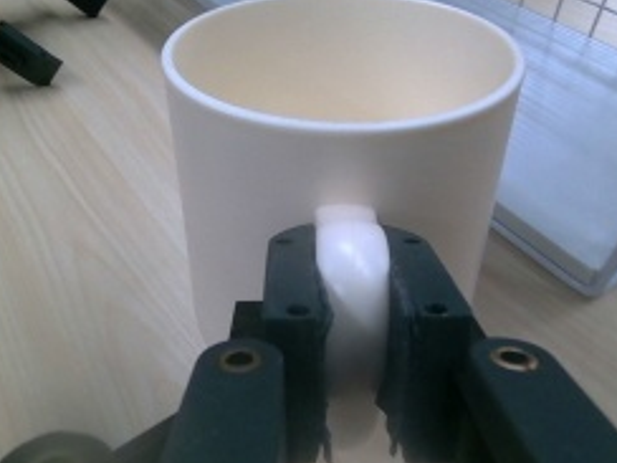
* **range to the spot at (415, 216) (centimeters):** 11
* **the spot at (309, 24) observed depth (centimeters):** 18
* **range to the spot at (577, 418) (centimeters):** 6
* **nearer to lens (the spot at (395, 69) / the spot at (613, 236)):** spot at (395, 69)
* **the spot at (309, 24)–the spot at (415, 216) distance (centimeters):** 10
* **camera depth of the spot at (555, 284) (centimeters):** 23
